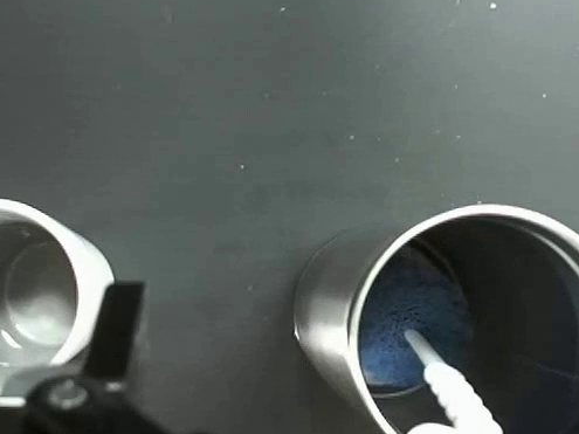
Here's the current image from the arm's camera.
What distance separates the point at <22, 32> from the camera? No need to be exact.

Approximately 498 millimetres.

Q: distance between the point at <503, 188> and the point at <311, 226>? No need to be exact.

Approximately 112 millimetres.

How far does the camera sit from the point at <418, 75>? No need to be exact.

Approximately 507 millimetres.

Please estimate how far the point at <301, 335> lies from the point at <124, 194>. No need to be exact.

Approximately 131 millimetres.

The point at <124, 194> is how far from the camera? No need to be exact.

Approximately 495 millimetres.

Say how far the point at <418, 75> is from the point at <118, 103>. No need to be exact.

Approximately 175 millimetres.

